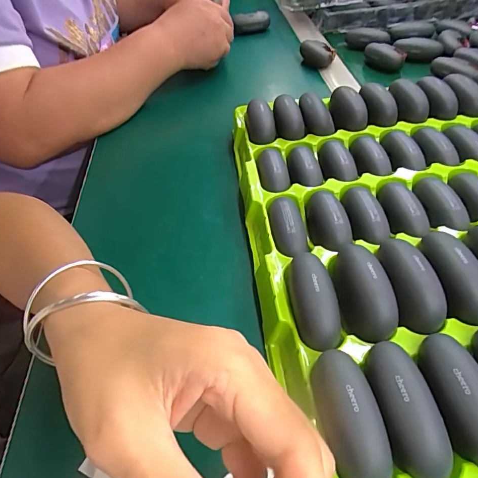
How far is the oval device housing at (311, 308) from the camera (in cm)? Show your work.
Opposite edges: (300, 253), (327, 349)
True span: about 6.2 cm
Span in pixels = sqrt((327 - 300)^2 + (349 - 253)^2) = 100 px
Focal length: about 400 px
Depth = focal length * true span / span in pixels = 400 * 6.2 / 100 = 24.8 cm
